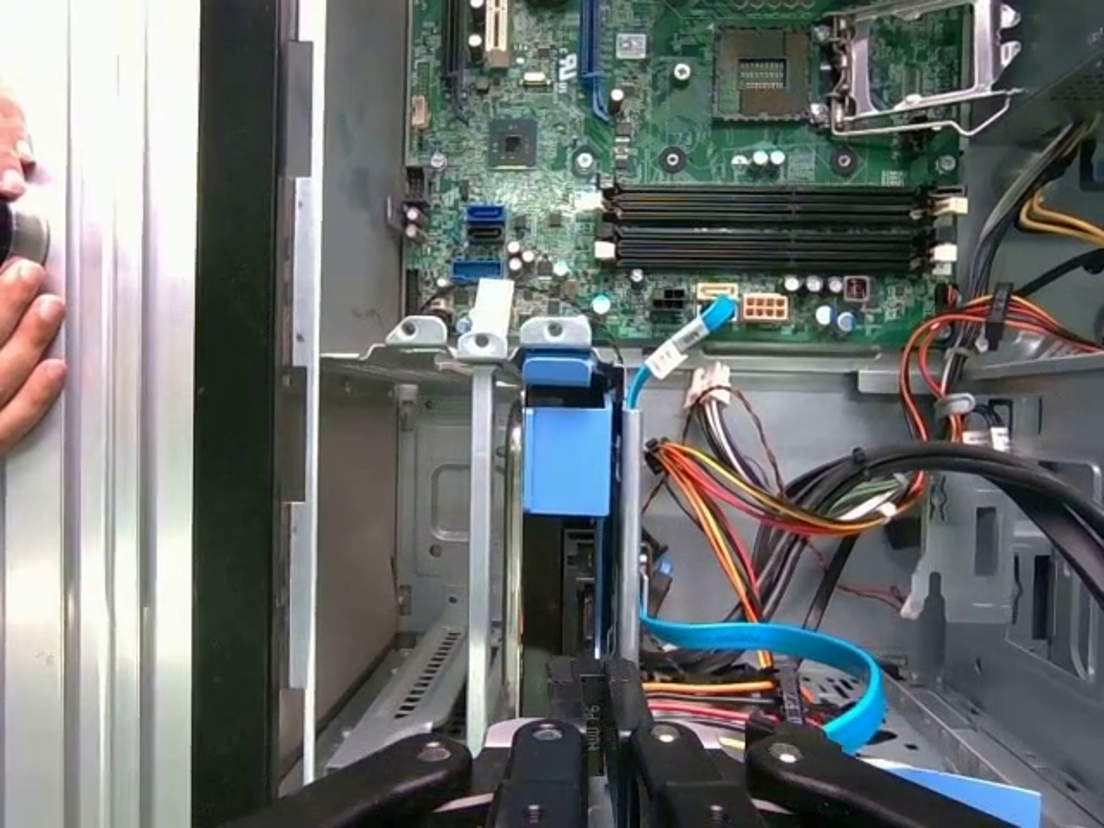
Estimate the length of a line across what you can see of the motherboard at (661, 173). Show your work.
Actual size: about 24.7 cm
Opposite edges: (406, 173), (958, 173)
Size in pixels = 958 - 406 = 552 px
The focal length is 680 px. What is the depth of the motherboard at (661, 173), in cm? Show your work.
Distance from the camera = focal length * actual size / size in pixels = 680 * 24.7 / 552 = 30.4 cm
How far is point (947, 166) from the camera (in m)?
0.299
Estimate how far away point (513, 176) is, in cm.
31.1
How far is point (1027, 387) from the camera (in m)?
0.253
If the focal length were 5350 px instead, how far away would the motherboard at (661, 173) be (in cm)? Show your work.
Distance from the camera = focal length * actual size / size in pixels = 5350 * 24.7 / 552 = 239.4 cm
